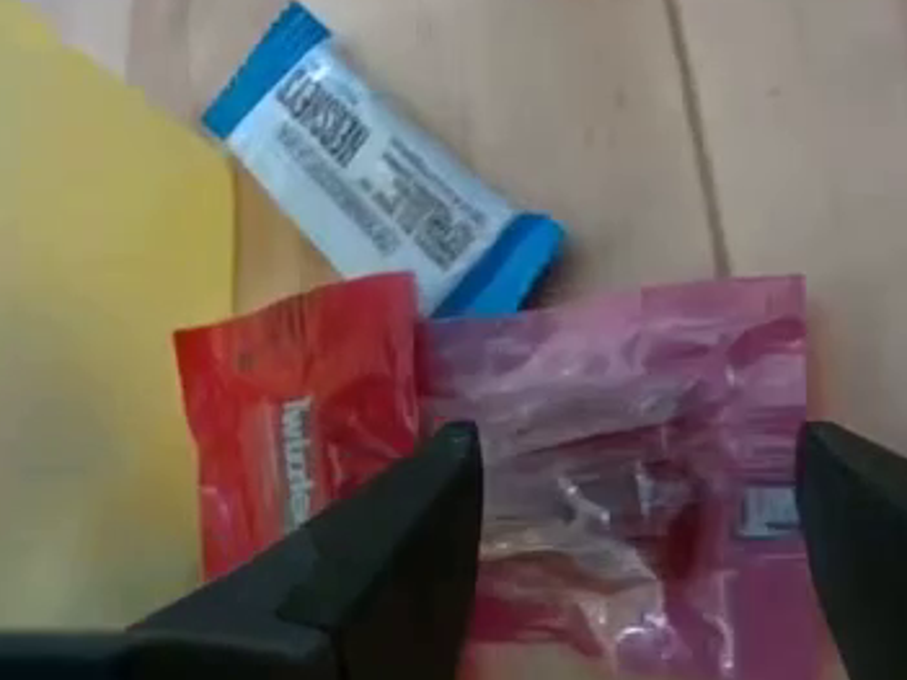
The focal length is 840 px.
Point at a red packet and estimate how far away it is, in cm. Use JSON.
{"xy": [290, 446], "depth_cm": 13.9}
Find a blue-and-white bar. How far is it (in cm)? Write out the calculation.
Position in the image: (378, 164)
Opposite edges: (323, 251), (425, 131)
Size in the image = √((425 − 323)² + (251 − 131)²) = 157 px
Actual size ≈ 2.9 cm
Depth = focal length × actual size / size in the image = 840 × 2.9 / 157 = 15.5 cm
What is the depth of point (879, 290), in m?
0.117
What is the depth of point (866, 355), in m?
0.115
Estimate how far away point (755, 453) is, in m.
0.115
